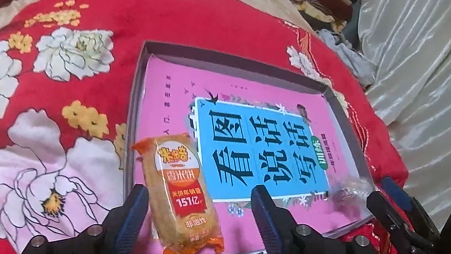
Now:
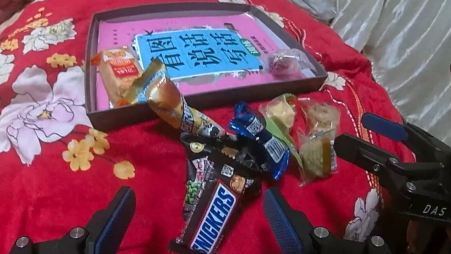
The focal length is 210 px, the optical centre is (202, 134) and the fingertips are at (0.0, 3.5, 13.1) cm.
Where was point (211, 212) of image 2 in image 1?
out of view
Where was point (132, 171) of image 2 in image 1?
out of view
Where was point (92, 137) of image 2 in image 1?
out of view
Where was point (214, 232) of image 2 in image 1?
out of view
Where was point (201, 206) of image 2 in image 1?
out of view
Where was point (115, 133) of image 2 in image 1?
out of view
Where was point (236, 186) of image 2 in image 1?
out of view
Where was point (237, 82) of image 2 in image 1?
[302, 215]
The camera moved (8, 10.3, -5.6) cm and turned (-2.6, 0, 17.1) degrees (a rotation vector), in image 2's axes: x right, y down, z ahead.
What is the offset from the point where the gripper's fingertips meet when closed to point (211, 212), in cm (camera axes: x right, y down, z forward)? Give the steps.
Match in image 1: out of view, so can't triangulate
Depth ≈ 14.0 cm
Right of the camera ≈ 0.7 cm
Down from the camera ≈ 5.4 cm
Offset = (right, down, depth) − fingertips = (0.7, 5.4, 14.0) − (0.0, 3.5, 13.1) = (0.7, 1.9, 0.9) cm
Between the fingers? no
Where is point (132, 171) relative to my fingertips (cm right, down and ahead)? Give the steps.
Match in image 1: out of view, so can't triangulate
Depth ≈ 16.8 cm
Right of the camera ≈ -5.8 cm
Down from the camera ≈ 3.1 cm
Offset = (right, down, depth) − fingertips = (-5.8, 3.1, 16.8) − (0.0, 3.5, 13.1) = (-5.8, -0.4, 3.7) cm
Between the fingers? no
